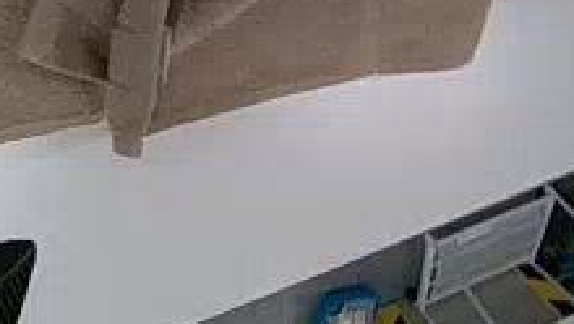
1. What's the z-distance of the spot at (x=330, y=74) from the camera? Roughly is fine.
37 cm
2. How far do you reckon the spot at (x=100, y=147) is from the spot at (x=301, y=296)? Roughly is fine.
181 cm
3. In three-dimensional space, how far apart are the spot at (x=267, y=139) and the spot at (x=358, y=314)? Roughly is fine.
183 cm
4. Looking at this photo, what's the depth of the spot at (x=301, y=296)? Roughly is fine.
210 cm
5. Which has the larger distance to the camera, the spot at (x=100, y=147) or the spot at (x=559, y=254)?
the spot at (x=559, y=254)
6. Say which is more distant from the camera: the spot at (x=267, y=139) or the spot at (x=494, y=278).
the spot at (x=494, y=278)
